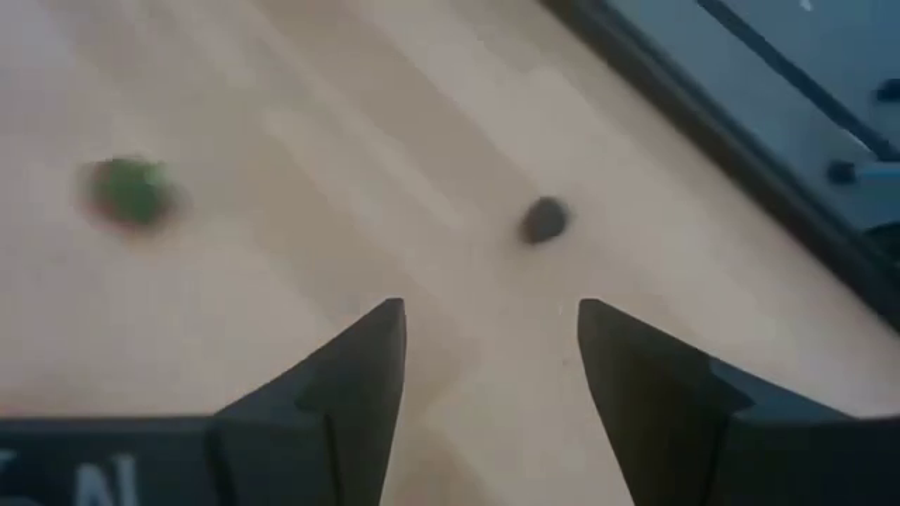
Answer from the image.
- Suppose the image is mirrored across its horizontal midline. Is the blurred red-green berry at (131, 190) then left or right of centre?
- Left.
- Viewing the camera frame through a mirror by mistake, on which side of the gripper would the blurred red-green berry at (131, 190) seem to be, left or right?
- Right.
